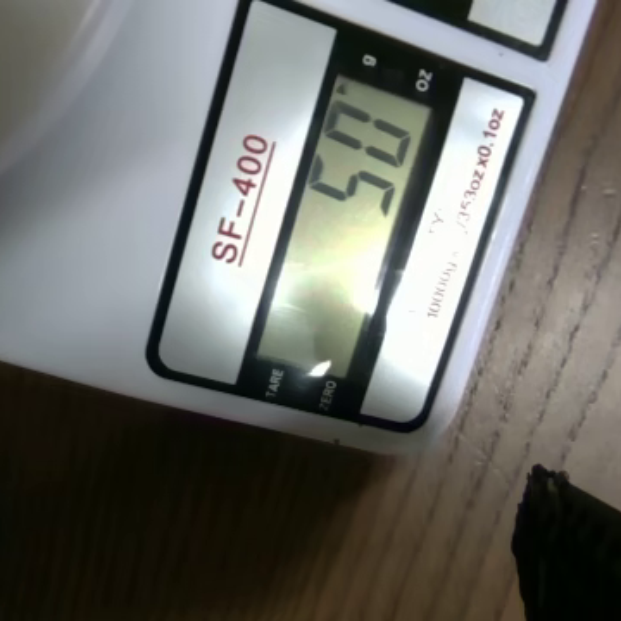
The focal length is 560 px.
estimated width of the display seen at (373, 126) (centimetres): 1.8
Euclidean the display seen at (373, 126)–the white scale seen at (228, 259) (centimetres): 3.5
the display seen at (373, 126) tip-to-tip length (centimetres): 5.2
